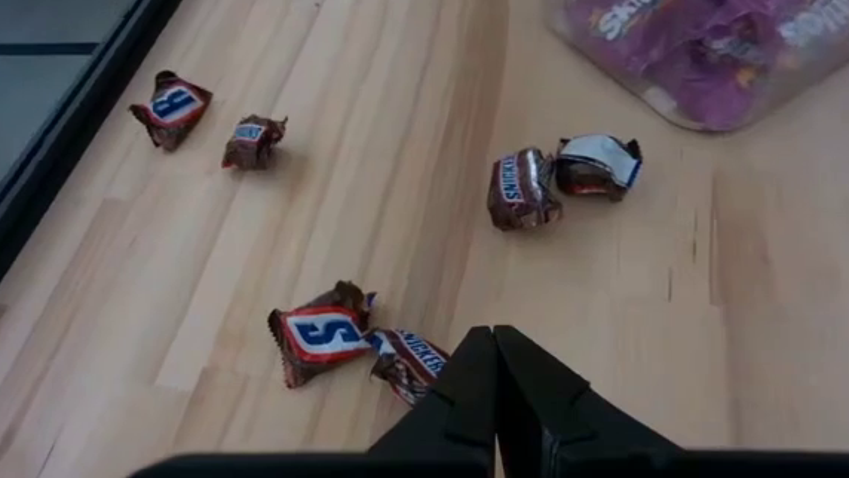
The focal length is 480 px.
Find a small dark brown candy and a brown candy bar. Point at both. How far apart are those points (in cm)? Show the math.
Small dark brown candy: pixel (521, 204), depth ≈ 21.8 cm
Brown candy bar: pixel (597, 162), depth ≈ 21.9 cm
Gap in the image plane ≈ 4.0 cm
Depth gap = 21.9 − 21.8 = 0.1 cm
Straight-line distance = √(gap in the image plane² + depth gap²) = √(4.0² + 0.1²) = 4.0 cm
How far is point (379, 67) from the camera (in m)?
0.308
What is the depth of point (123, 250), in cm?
27.5
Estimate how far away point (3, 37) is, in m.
2.039
